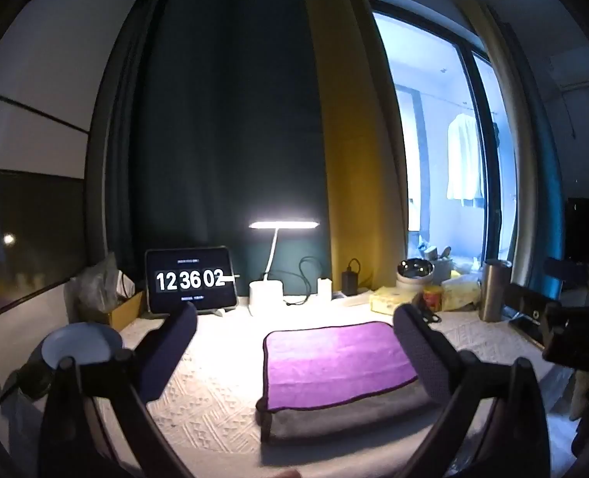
<question>Can you tell me which is farther away, the spot at (239, 361) or the spot at (245, 318)?</question>
<answer>the spot at (245, 318)</answer>
<question>Which one is closer up, the spot at (333, 255) or the spot at (255, 309)?</question>
<answer>the spot at (255, 309)</answer>
<question>Checking: how far is the spot at (437, 164) from my camera right now? (Unit: cm)</question>
<answer>211.4 cm</answer>
<question>Give me the range from the camera to the spot at (173, 328). (Unit: cm)</question>
<answer>8.2 cm</answer>
<question>How far from the camera would you say the spot at (421, 176) is? (Unit: cm)</question>
<answer>223.2 cm</answer>
<question>The spot at (245, 318) is how far from the spot at (173, 328)? (Unit: cm)</question>
<answer>53.3 cm</answer>
